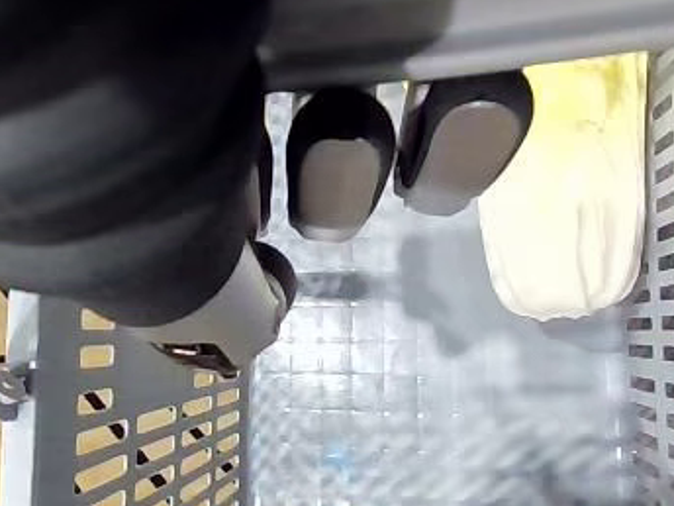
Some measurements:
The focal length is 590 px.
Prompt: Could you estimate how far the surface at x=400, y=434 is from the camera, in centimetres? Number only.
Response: 32.9

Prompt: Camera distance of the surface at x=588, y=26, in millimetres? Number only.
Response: 68

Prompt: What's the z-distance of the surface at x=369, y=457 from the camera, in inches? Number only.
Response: 12.9

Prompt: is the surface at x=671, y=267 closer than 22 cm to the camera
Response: no

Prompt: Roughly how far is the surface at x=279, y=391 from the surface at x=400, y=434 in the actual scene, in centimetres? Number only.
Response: 6.9

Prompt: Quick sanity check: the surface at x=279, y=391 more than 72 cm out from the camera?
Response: no

